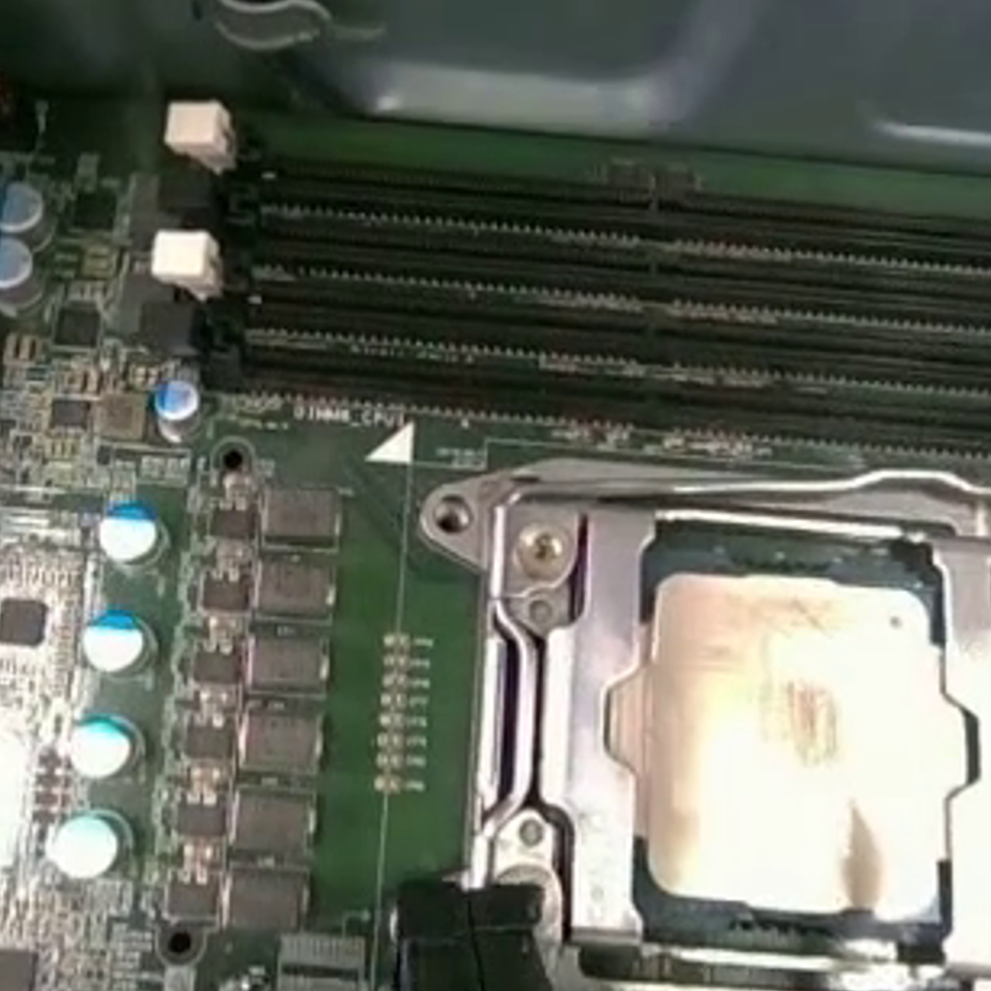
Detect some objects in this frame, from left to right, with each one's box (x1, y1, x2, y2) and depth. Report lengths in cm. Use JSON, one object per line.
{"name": "cylindrical capacitor", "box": [45, 810, 129, 881], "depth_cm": 16.3}
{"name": "cylindrical capacitor", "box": [65, 713, 142, 781], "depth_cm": 16.6}
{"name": "cylindrical capacitor", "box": [81, 610, 155, 675], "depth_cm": 16.9}
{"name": "cylindrical capacitor", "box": [97, 500, 168, 568], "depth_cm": 17.3}
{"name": "cylindrical capacitor", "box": [152, 378, 203, 442], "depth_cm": 17.8}

